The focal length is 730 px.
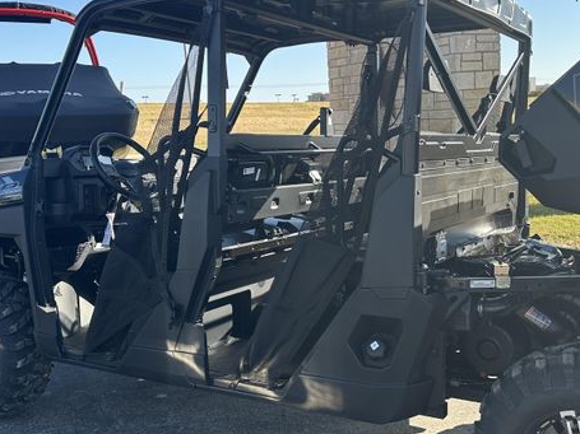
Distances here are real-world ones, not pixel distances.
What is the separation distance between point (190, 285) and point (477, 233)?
1.48 meters

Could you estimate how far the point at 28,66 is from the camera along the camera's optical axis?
32.7ft

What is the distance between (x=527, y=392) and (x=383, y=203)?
944 millimetres

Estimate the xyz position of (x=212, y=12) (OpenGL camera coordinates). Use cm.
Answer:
(-36, 95, -346)

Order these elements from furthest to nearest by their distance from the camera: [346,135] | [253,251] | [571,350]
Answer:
1. [253,251]
2. [346,135]
3. [571,350]

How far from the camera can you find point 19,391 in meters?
4.30

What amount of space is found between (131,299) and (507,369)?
199cm

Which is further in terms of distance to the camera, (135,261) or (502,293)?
(135,261)

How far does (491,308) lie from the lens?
9.69 ft

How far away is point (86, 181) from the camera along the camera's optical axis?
14.5 ft

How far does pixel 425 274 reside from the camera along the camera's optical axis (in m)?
2.96

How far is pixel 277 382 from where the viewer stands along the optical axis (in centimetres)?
341

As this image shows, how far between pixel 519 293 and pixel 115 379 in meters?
3.16

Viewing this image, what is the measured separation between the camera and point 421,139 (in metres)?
3.34

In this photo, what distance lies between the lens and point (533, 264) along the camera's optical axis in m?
3.03

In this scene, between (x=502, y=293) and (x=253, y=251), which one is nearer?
(x=502, y=293)

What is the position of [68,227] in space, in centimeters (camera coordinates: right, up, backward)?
(-131, -6, -445)

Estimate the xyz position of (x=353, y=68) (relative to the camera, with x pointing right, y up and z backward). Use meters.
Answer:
(0.65, 1.50, -7.33)

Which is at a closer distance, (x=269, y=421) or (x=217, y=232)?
(x=217, y=232)

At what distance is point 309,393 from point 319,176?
4.91 feet

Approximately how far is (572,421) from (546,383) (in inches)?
6.9

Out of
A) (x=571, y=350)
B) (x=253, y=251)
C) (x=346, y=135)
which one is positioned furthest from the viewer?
(x=253, y=251)

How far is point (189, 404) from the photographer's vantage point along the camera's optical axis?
4535mm
